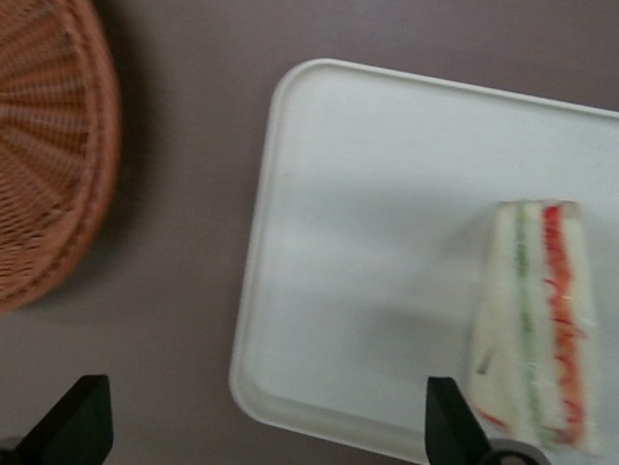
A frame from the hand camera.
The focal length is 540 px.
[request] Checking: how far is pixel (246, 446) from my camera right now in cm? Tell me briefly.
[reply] I'd estimate 42.5 cm.
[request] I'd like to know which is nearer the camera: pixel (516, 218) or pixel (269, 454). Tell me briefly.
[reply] pixel (516, 218)
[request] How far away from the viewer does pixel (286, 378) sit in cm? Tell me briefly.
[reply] Looks like 40.0 cm.
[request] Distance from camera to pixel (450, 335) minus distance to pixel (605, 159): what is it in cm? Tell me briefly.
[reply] Pixel (450, 335) is 4.9 cm farther back.
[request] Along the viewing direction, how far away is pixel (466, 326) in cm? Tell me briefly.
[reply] The depth is 36.5 cm.
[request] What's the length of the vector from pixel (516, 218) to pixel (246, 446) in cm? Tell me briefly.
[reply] About 26.8 cm, straight-line.
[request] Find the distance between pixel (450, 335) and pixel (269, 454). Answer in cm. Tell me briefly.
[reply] Straight line: 17.2 cm.
